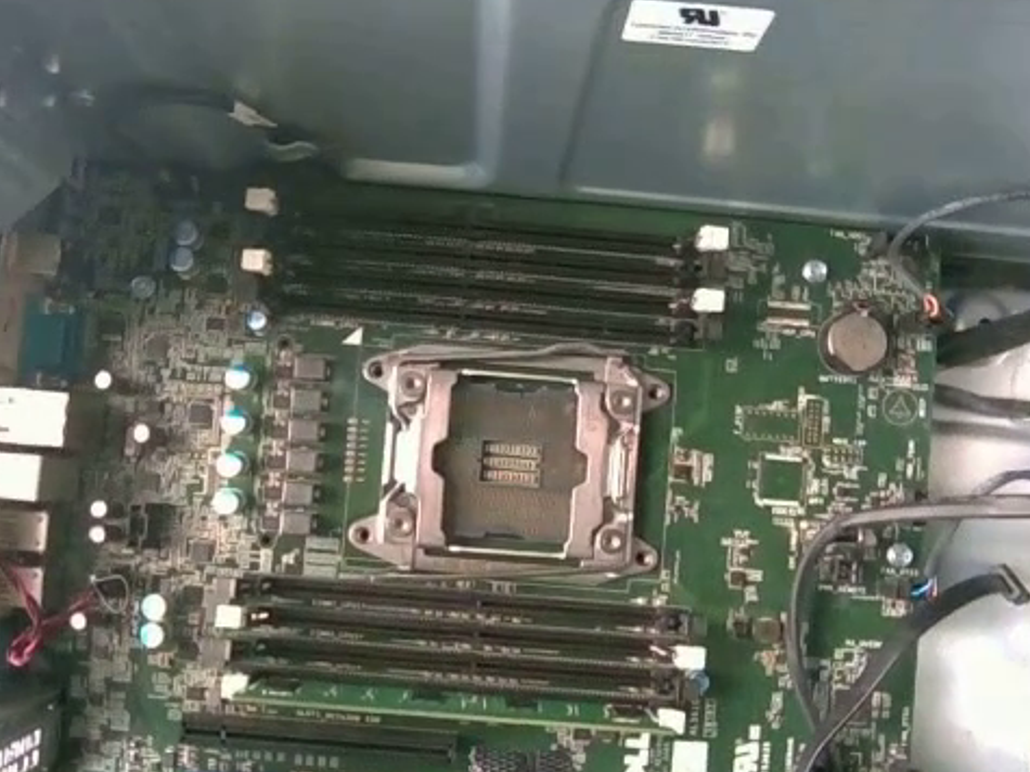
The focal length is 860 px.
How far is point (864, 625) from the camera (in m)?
0.286
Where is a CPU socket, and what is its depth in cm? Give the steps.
Pixel: (512, 447)
Endpoints: (388, 452), (636, 468)
Apparent span = √((636 - 388)² + (468 - 452)²) = 249 px
Real span ≈ 8.3 cm
Depth = focal length · real span / apparent span = 860 · 8.3 / 249 = 28.7 cm
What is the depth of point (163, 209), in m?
0.291
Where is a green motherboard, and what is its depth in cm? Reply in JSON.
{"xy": [458, 475], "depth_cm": 28.5}
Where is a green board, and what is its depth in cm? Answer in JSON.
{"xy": [768, 441], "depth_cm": 29.0}
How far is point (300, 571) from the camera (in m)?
0.287
